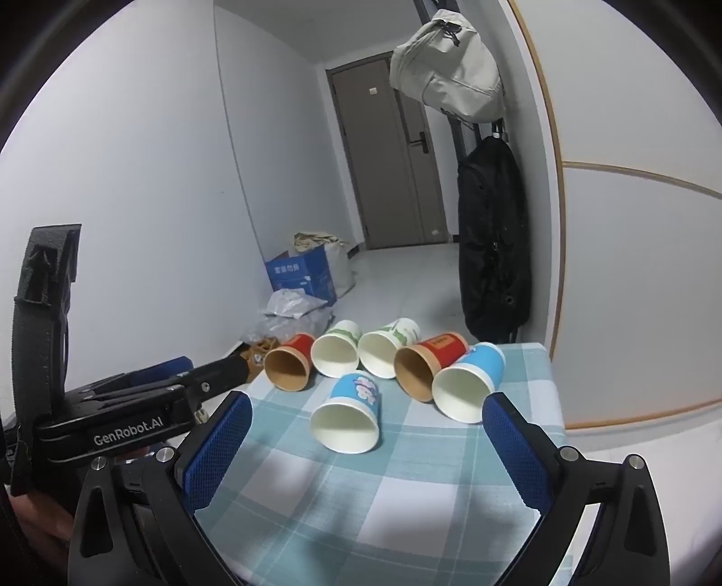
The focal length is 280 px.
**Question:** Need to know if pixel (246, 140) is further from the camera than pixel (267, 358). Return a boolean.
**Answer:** true

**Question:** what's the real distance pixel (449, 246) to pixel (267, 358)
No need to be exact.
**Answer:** about 2.3 m

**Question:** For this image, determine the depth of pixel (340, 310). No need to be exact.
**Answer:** about 1.7 m

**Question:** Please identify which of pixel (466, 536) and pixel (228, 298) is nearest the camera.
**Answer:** pixel (466, 536)

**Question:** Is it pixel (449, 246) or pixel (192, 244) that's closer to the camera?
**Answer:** pixel (192, 244)

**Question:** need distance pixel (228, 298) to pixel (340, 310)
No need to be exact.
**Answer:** about 0.7 m

